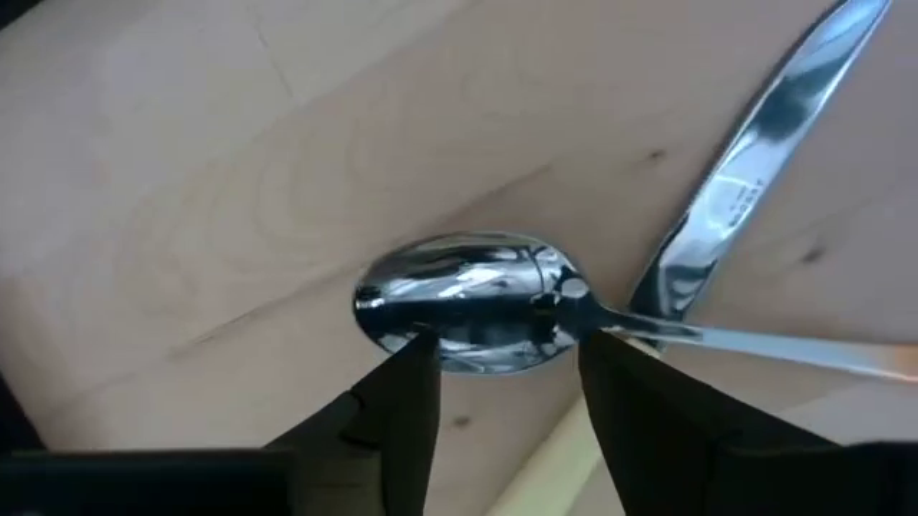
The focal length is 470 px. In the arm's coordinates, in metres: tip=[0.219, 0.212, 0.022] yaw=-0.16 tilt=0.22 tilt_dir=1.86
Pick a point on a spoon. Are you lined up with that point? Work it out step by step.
Spoon: at (466, 300)
Spot straight below the gripper: (506, 337)
Error right in the picture ≈ -0.010 m
Error up in the picture ≈ 0.010 m
Picture right, in the arm's axes = (cos(yaw), sin(yaw)) = (cos(-0.16), sin(-0.16)) = (0.987, -0.159)
Picture up, in the arm's axes = (-sin(yaw), cos(yaw)) = (0.159, 0.987)
Move = error right * picture right + error up * picture up = -0.010 * (0.987, -0.159) + 0.010 * (0.159, 0.987) = (-0.008, 0.011) m
New position = tip + move = (0.219, 0.212) + (-0.008, 0.011) = (0.211, 0.223) m
Distance to move = sqrt((-0.008)^2 + 0.011^2) = 0.014 m
Lined up (within 0.02 m)? 0.014 < 0.02, so yes
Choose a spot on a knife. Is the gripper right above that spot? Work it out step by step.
Knife: at (746, 187)
Spot straight below the gripper: (506, 337)
Error right in the picture ≈ 0.065 m
Error up in the picture ≈ 0.037 m
Picture right, in the arm's axes = (cos(yaw), sin(yaw)) = (cos(-0.16), sin(-0.16)) = (0.987, -0.159)
Picture up, in the arm's axes = (-sin(yaw), cos(yaw)) = (0.159, 0.987)
Move = error right * picture right + error up * picture up = 0.065 * (0.987, -0.159) + 0.037 * (0.159, 0.987) = (0.070, 0.026) m
New position = tip + move = (0.219, 0.212) + (0.070, 0.026) = (0.289, 0.238) m
Distance to move = sqrt(0.070^2 + 0.026^2) = 0.075 m
Lined up (within 0.02 m)? 0.075 >= 0.02, so no
